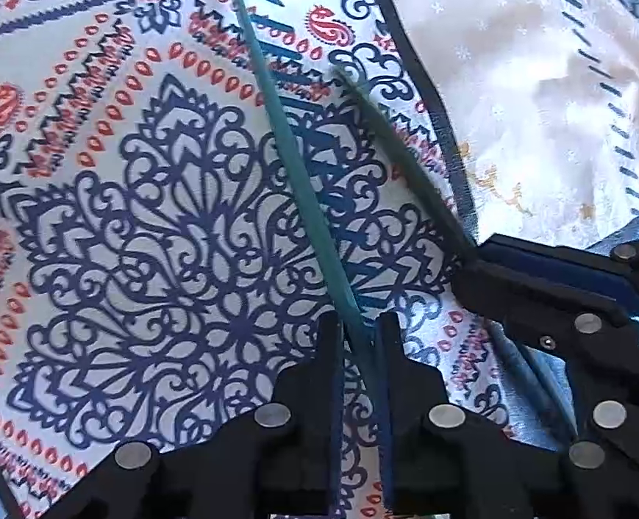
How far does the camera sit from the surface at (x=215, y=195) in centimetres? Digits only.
12.4

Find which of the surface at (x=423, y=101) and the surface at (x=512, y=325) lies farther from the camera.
surface at (x=423, y=101)

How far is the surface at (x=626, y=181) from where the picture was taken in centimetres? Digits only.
17.2

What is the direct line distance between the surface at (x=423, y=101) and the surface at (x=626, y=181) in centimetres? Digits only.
11.3

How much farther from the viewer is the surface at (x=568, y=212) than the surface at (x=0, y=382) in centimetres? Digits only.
5.5

